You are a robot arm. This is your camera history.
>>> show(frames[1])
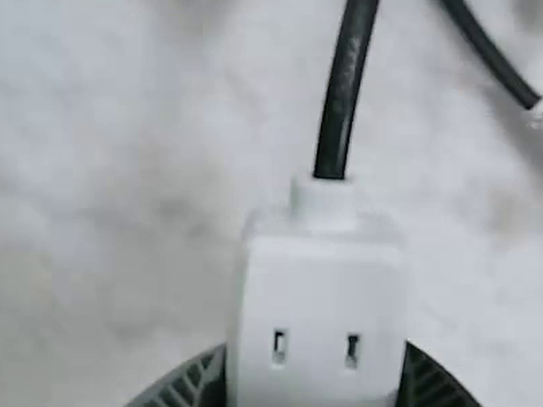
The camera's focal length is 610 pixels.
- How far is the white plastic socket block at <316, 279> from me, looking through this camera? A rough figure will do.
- 10 centimetres.
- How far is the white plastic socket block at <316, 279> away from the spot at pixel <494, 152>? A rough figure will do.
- 7 centimetres.
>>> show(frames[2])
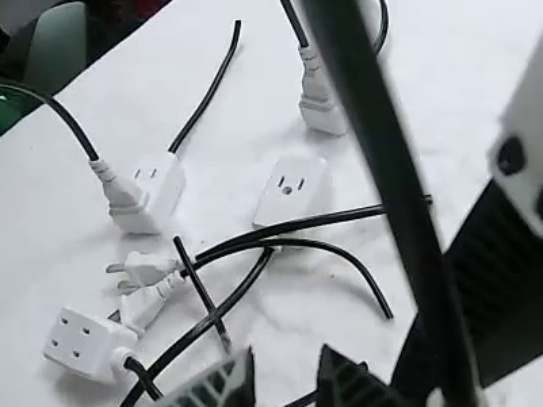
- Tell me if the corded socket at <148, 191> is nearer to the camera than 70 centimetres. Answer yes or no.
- Yes.
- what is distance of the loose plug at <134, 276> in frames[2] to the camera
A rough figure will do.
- 30 centimetres.
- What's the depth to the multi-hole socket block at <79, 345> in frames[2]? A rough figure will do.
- 27 centimetres.
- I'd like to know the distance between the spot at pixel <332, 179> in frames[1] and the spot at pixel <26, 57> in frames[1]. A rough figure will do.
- 9 centimetres.
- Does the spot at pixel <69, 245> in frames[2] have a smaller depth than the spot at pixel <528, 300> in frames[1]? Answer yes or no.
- No.
